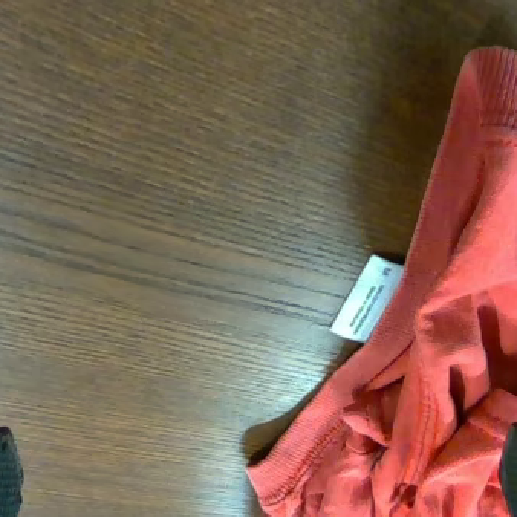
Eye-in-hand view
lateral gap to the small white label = right by 0.036 meters
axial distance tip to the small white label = 0.088 meters
